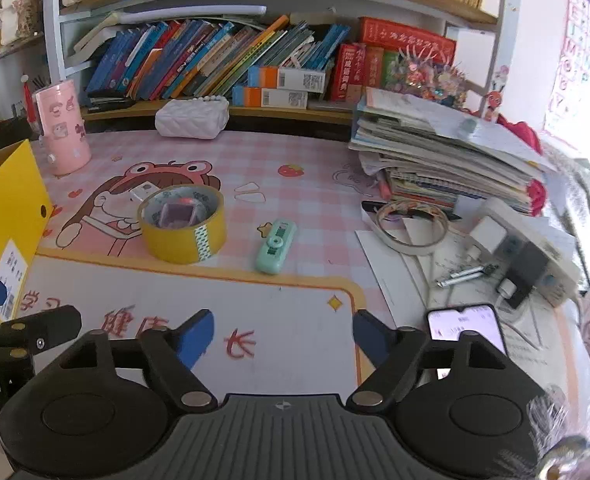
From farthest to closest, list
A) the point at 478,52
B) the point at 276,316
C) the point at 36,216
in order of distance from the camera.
the point at 478,52 > the point at 36,216 > the point at 276,316

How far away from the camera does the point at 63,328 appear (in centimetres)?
9.9

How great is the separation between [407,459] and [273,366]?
0.177 m

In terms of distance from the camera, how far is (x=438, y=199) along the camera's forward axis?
0.369 meters

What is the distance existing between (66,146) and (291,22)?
1.593 feet

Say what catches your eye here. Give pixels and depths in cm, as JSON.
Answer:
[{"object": "small box", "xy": [179, 214], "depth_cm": 26.1}]

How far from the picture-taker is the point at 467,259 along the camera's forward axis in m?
0.280

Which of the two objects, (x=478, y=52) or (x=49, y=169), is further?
(x=478, y=52)

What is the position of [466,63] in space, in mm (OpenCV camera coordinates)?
(381, -385, 466)

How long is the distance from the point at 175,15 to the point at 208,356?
0.607 meters

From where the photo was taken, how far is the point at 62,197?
33.3 centimetres

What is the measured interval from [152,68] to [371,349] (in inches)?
26.73

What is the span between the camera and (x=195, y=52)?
1.599 ft

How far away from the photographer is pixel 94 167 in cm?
40.0

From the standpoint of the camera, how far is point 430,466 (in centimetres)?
3.5

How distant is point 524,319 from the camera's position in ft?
0.727

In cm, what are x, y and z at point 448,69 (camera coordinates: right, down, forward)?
(31.5, -34.3, 45.5)

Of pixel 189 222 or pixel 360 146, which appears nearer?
pixel 189 222
